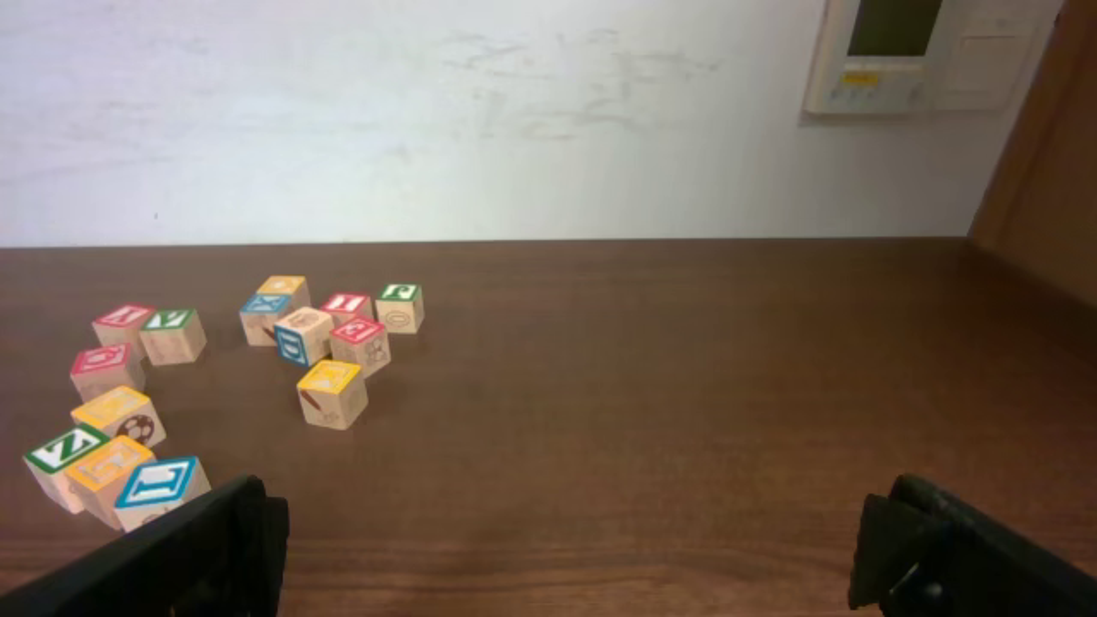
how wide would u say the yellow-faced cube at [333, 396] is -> about 38mm
